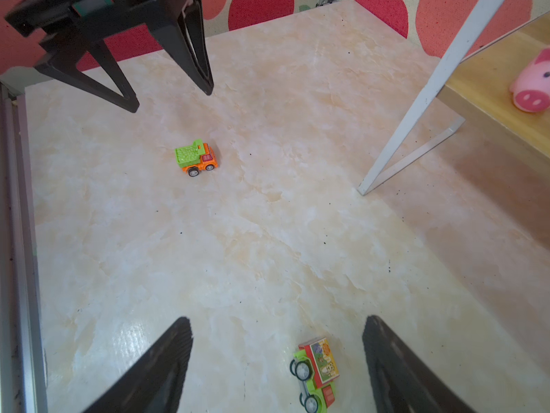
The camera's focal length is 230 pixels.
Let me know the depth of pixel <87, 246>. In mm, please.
About 272 millimetres.
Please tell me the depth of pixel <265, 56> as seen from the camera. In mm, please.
About 440 millimetres.
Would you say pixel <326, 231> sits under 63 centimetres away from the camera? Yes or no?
Yes.
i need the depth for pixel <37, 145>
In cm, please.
About 33.2 centimetres.
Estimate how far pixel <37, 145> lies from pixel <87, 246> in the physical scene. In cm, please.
About 18.5 centimetres.
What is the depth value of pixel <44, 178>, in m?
About 0.309 metres.
